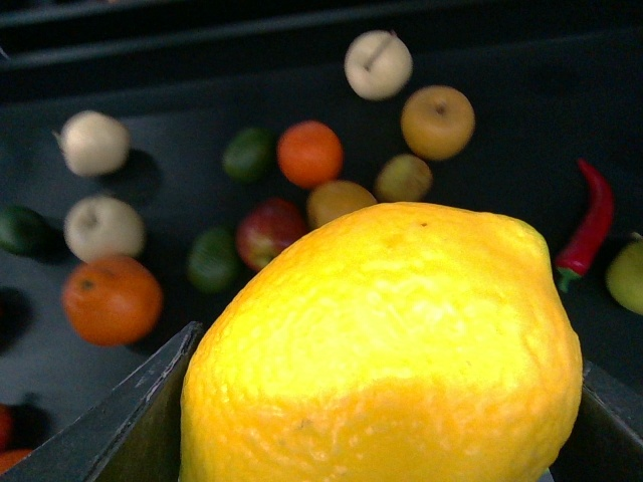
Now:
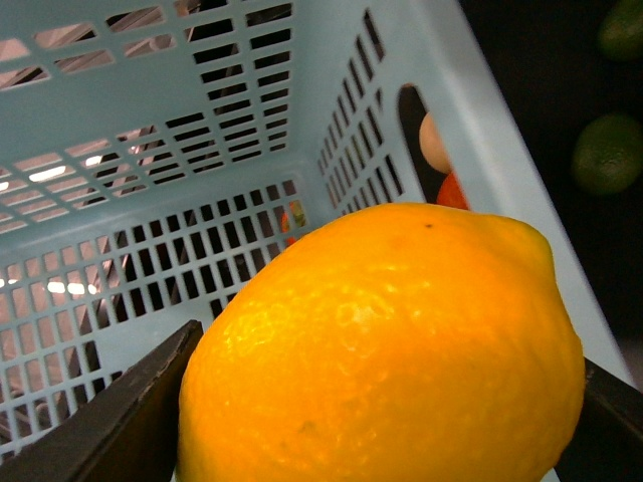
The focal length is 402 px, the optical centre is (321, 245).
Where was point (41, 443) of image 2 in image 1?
on the gripper
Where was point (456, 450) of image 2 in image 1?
moved
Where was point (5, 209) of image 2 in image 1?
out of view
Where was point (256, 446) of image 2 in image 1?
moved
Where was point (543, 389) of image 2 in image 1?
on the gripper
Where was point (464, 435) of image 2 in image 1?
moved
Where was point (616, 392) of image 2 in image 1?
on the gripper
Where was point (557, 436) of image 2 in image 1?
on the gripper
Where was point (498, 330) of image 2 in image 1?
moved
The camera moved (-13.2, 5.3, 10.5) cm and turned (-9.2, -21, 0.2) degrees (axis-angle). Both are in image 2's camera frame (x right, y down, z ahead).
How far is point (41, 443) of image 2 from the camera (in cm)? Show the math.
Same point in image 1: it moves with the camera, so can't triangulate
Depth by eye ≈ 6.1 cm
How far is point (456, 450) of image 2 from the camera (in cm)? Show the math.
Same point in image 1: it moved, so can't triangulate
Depth by eye ≈ 5.8 cm
